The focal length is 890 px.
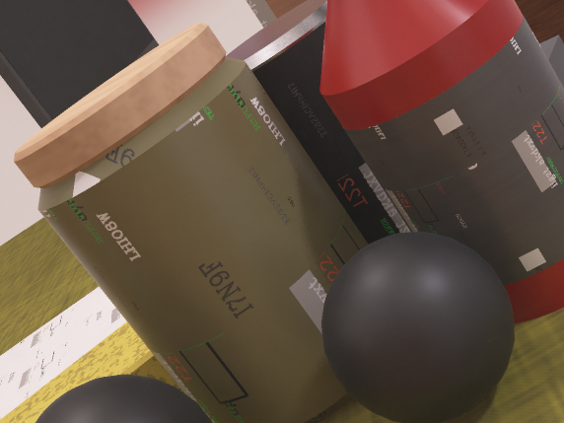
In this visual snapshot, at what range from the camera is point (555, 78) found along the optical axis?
0.281 metres

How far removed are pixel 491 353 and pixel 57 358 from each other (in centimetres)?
38.6

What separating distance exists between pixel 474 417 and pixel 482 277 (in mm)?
44

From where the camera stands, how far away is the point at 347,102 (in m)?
0.275

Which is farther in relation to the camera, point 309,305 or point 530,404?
point 309,305

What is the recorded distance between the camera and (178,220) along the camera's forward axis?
11.10 inches

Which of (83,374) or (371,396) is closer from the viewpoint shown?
(371,396)

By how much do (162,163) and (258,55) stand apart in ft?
0.283

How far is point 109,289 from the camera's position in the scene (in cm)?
30.6

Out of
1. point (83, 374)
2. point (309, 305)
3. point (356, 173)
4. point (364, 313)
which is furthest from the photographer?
point (83, 374)

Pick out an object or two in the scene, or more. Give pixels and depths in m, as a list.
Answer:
- ball (418, 327): 0.239 m
- jar (203, 231): 0.284 m
- monitor (45, 29): 0.780 m

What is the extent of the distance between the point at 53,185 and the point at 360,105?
10.4 centimetres

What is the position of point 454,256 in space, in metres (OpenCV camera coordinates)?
(0.048, 0.013, 0.250)

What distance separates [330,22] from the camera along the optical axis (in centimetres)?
28.0

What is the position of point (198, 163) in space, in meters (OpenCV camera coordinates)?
(-0.026, -0.015, 0.280)

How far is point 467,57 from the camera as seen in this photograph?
25.9cm

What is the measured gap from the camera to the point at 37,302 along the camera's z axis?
2.449 ft

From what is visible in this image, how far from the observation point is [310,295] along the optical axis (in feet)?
0.976
